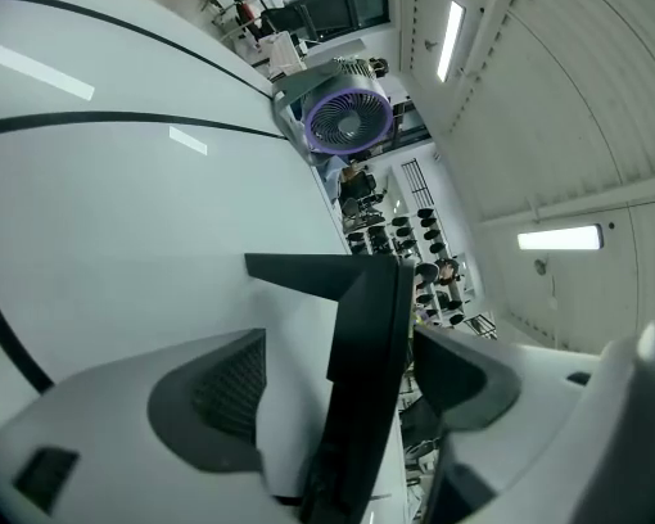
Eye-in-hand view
Say the depth of the surface at (423, 90).
Options: 6.43m | 2.94m
2.94m

What's the range from the camera to the surface at (482, 109)?
Options: 0.89m | 0.46m | 1.76m
1.76m

Could you tell me how far apart the surface at (231, 168) and the surface at (497, 294) really are?
Options: 4.69m | 2.32m | 9.46m | 1.15m
4.69m

Relative to the camera, is the surface at (231, 168) nearer than the surface at (442, 131)?
Options: No | Yes
Yes

Give the depth of the surface at (497, 294) relative to the camera.
Options: 2.14m | 3.16m | 4.66m
3.16m

